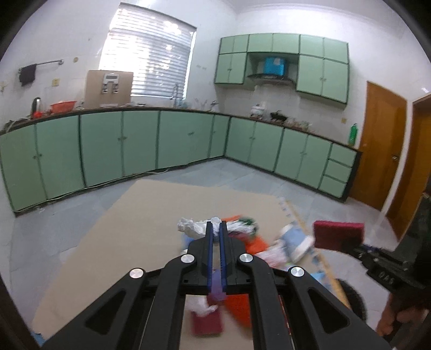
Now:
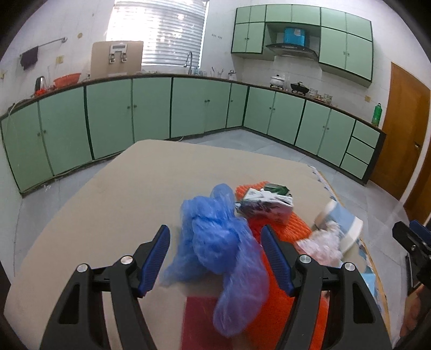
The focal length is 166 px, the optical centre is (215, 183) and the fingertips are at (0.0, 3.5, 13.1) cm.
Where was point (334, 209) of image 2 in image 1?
[289, 230]
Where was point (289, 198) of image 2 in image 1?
[251, 228]
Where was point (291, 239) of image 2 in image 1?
[254, 252]
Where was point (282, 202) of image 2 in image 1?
[245, 229]
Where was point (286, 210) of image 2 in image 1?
[247, 235]
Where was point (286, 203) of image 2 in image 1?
[248, 232]
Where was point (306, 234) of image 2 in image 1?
[264, 248]
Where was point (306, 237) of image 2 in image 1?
[264, 250]
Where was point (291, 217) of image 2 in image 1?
[255, 238]
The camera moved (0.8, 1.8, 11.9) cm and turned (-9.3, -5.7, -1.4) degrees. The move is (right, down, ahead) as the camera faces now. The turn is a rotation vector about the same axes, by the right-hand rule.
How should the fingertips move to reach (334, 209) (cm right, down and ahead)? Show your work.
Match in image 1: (289, 230)
Lens distortion: too large to triangulate
Estimated depth ~ 20.2 cm
Right of the camera ~ 18.0 cm
Down from the camera ~ 3.9 cm
From the fingertips = (right, down, depth) - fingertips = (18.0, 3.9, 20.2) - (0.0, 3.5, 13.1) = (18.0, 0.4, 7.1) cm
Would the fingertips close on that exact spot? no
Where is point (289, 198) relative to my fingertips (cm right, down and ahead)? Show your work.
Match in image 1: (251, 228)
Lens distortion: too large to triangulate
Estimated depth ~ 16.5 cm
Right of the camera ~ 7.9 cm
Down from the camera ~ 1.6 cm
From the fingertips = (right, down, depth) - fingertips = (7.9, 1.6, 16.5) - (0.0, 3.5, 13.1) = (7.9, -1.9, 3.4) cm
Would the fingertips close on that exact spot? no
